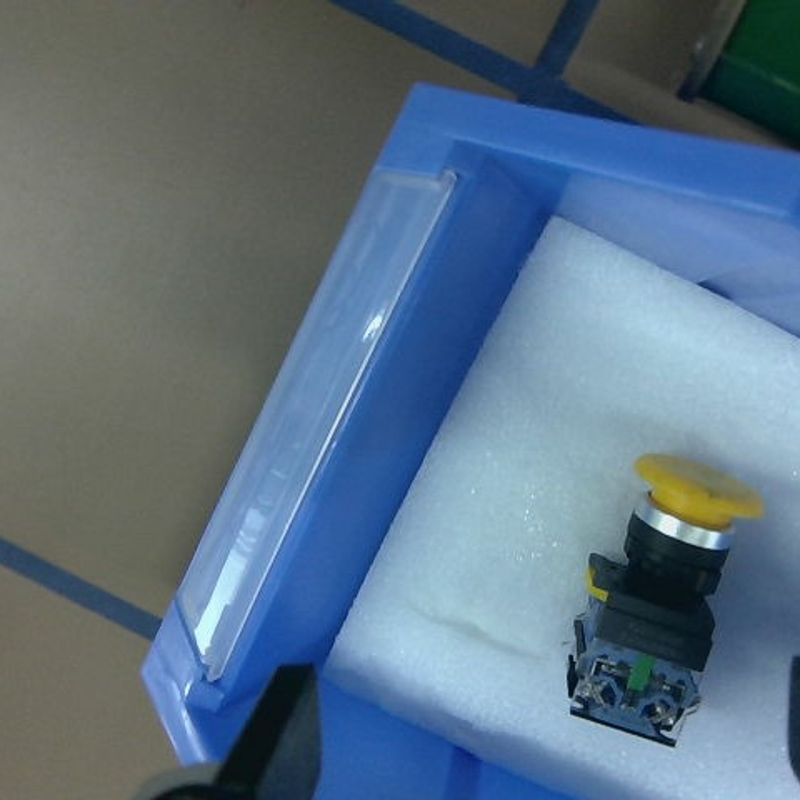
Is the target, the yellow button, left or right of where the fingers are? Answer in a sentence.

The lateral correction needed for the yellow button is to the right.

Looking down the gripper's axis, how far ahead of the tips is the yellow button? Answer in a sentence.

Along where the gripper points, the separation between its tips and the yellow button is 2.2 in.

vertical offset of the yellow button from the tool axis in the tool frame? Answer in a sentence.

The gripper-frame vertical offset from the gripper line to the yellow button comes out to 1.1 in up.

